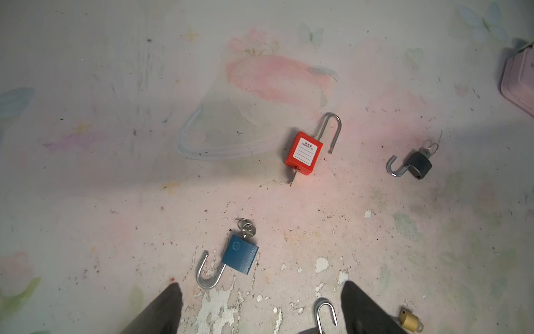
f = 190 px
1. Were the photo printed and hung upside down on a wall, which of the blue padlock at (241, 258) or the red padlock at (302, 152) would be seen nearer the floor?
the red padlock
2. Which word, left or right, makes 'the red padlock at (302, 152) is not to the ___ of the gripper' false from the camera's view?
right
